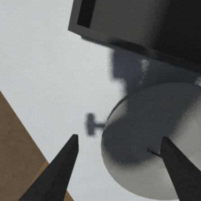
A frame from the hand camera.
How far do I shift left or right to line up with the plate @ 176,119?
The side offset from the fingertips to the plate @ 176,119 works out to 2.8 inches to the right.

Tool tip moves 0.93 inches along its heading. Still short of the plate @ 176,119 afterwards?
yep

